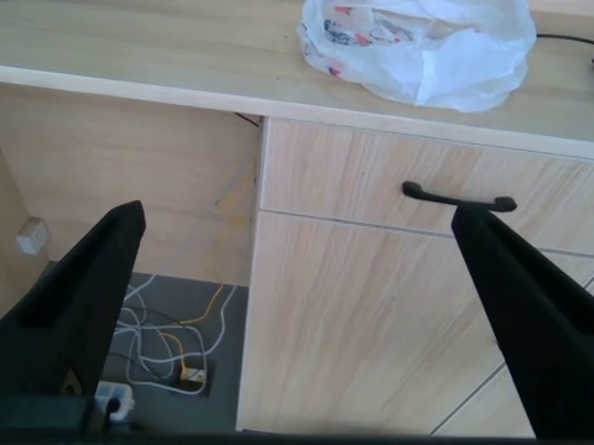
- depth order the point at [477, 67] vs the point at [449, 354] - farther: the point at [449, 354]
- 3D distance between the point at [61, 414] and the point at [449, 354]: 27.9 inches
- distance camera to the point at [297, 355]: 27.7 inches
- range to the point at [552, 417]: 3.5 inches
